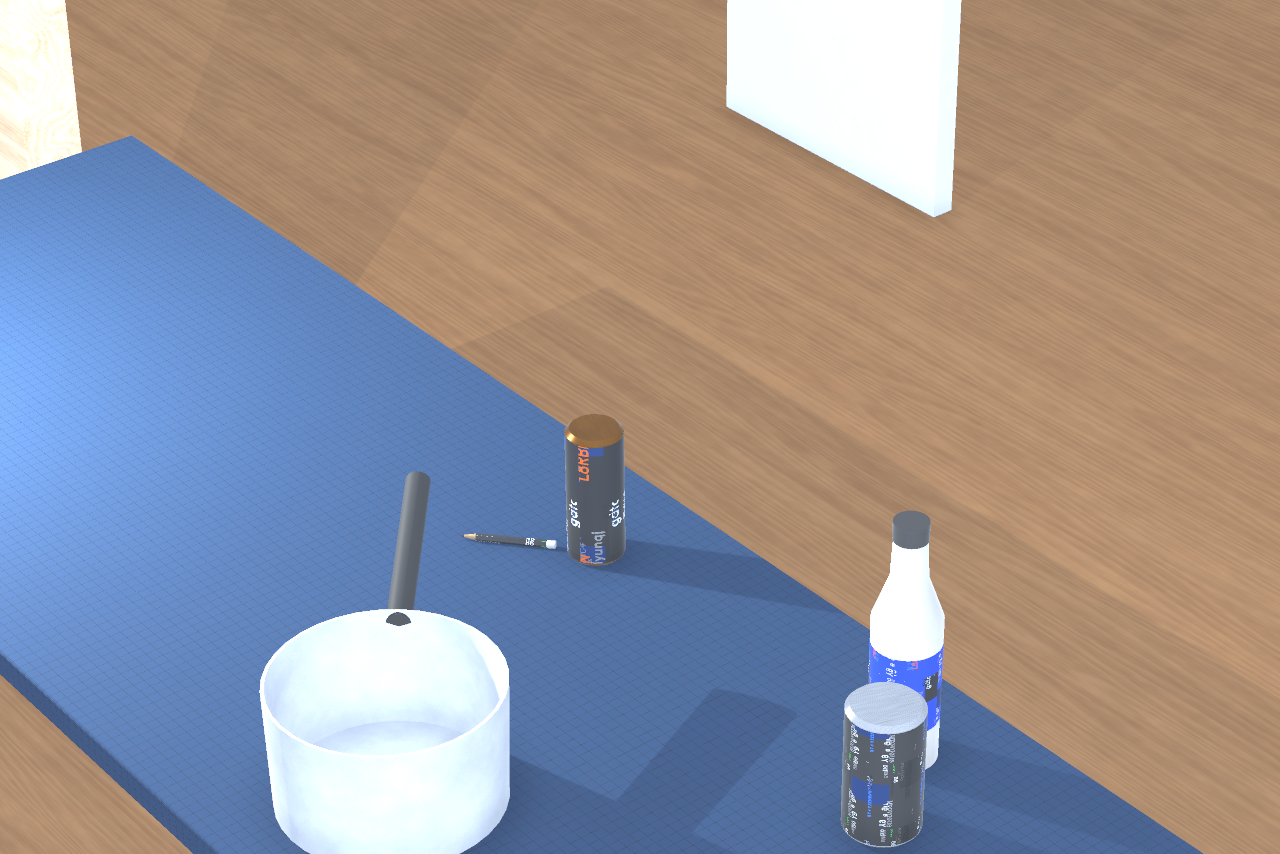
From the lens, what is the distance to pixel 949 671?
416.4 centimetres

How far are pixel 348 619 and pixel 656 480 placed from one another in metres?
1.889

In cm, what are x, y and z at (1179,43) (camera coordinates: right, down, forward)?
(95.3, -67.7, 573.9)

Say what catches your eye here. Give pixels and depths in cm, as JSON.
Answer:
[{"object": "pot", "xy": [389, 709], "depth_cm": 273.7}]

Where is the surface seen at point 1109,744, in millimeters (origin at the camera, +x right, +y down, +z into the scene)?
(582, 394, 4032)

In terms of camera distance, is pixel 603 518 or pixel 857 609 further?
pixel 857 609

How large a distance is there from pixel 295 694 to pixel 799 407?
6.937 feet

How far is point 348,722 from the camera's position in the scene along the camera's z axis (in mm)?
2732

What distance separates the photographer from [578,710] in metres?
2.760

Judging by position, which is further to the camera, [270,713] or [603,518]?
[603,518]

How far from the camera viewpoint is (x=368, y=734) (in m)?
2.728

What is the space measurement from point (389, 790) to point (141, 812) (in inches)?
57.70

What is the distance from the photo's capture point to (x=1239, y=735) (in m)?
4.045

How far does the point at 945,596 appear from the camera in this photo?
14.125ft

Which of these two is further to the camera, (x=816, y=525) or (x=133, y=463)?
(x=816, y=525)

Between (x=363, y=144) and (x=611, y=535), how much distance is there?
2609 millimetres

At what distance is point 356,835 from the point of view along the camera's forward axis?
2.566 m

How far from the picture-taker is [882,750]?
254.5 centimetres
